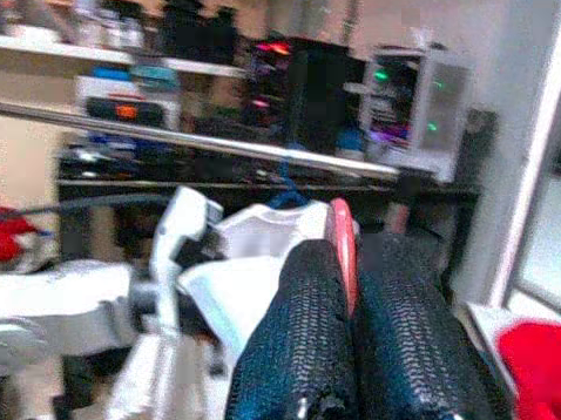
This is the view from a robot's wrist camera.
So how far away from us is the surface at (288, 270) in this picture? Give it in mm. Roughly is fine. Say it as you would aloud. seventy-seven millimetres
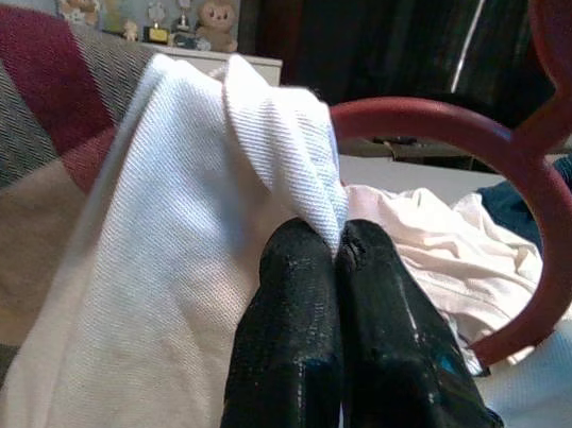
So how far away from us is the surface at (354, 255) in this picture? Give it in mm. Roughly is fine. Say it as you would aloud. seventy-eight millimetres
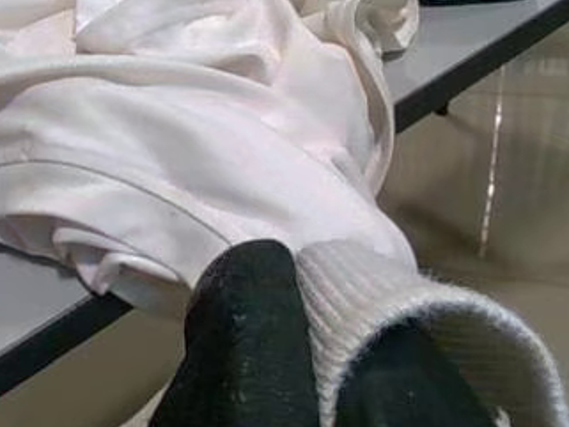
So how far away from us is the surface at (208, 135) in this picture? Give it in mm. Roughly is fine. Say it as you would aloud. two hundred forty-four millimetres
